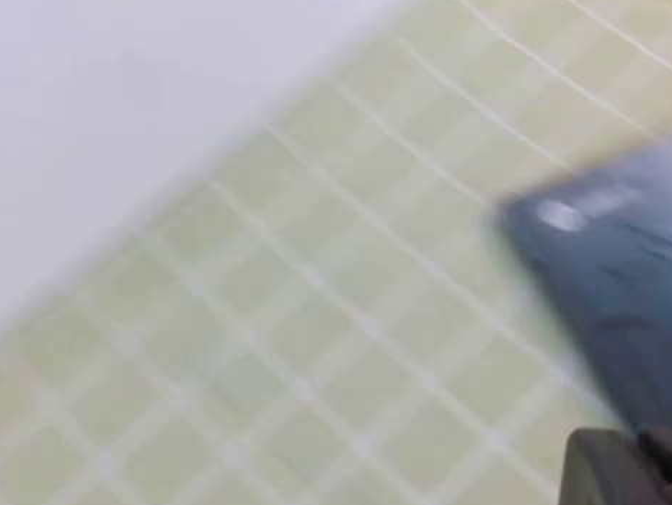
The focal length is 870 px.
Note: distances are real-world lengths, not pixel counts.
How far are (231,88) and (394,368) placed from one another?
180mm

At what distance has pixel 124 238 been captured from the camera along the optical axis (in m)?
0.503

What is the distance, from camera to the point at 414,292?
0.486 m

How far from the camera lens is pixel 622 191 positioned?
51.6 cm

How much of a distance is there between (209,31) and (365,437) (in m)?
0.222

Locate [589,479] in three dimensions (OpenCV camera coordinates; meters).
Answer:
(0.029, 0.026, 0.102)

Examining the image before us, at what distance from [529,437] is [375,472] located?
0.079 m

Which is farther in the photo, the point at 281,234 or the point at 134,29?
the point at 281,234

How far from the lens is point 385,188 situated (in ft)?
1.712

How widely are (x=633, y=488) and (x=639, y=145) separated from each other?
1.555 feet

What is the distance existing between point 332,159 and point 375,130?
0.112 feet

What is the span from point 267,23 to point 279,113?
75 mm

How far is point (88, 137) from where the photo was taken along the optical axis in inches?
16.80

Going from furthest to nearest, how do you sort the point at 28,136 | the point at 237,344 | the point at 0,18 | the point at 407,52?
the point at 407,52 > the point at 237,344 > the point at 28,136 > the point at 0,18

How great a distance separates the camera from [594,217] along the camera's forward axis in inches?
19.93

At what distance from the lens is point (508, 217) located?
50.8cm

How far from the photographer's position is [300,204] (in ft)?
1.695

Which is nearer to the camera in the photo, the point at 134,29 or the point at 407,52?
the point at 134,29

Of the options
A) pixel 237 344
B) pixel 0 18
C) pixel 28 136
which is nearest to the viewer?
pixel 0 18

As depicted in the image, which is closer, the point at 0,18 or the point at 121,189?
the point at 0,18

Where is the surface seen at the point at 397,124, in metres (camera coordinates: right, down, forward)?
(0.038, -0.079, 0.545)

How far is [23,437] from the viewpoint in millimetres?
445

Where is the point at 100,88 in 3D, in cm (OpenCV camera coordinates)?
(-11.2, -7.8, 41.1)
